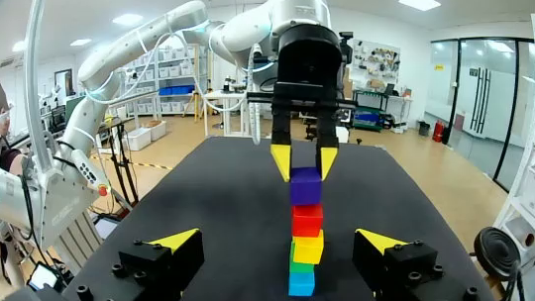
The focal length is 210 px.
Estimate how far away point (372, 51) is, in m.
3.92
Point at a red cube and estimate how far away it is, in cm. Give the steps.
Pixel: (306, 216)
Edge pixels: (292, 220), (322, 220)
Apparent size = 322 - 292 = 30 px
Real size ≈ 3.1 cm
Distance from the camera = focal length * real size / apparent size = 210 * 3.1 / 30 = 21.7 cm
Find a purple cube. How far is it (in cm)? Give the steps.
Pixel: (304, 178)
Edge pixels: (290, 186), (321, 186)
Apparent size = 321 - 290 = 31 px
Real size ≈ 3.1 cm
Distance from the camera = focal length * real size / apparent size = 210 * 3.1 / 31 = 21.0 cm
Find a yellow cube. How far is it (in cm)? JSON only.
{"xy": [309, 248], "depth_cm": 20.8}
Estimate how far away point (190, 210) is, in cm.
37.3
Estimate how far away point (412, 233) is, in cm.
33.4
